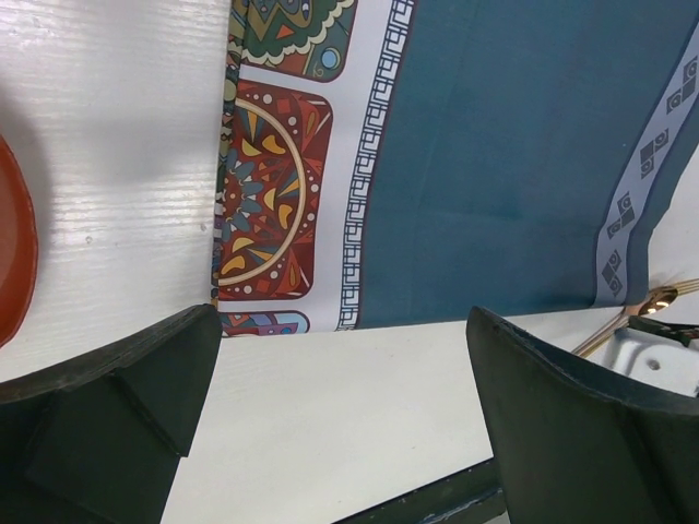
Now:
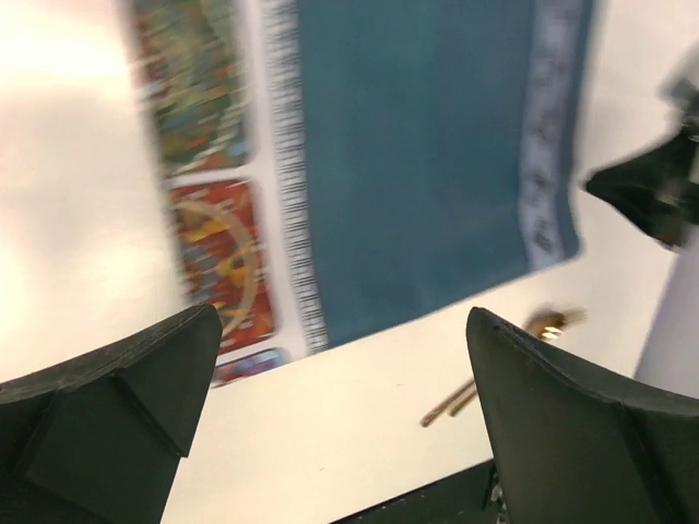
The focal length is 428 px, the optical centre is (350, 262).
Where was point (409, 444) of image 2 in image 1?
hidden
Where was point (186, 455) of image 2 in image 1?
on the gripper
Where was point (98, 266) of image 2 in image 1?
hidden
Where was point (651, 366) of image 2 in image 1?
out of view
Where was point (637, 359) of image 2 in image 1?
out of view
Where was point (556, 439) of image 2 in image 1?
on the gripper
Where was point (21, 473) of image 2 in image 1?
on the gripper
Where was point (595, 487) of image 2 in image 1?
on the gripper
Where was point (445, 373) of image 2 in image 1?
hidden
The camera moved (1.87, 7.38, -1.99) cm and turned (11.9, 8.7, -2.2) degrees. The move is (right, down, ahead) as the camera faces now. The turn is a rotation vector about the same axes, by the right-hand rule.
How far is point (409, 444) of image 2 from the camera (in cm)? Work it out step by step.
In image 1: hidden, so can't triangulate
Depth by eye ~ 43.6 cm
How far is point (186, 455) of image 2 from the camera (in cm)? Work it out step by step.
In image 1: it moves with the camera, so can't triangulate
Depth by eye ~ 12.5 cm
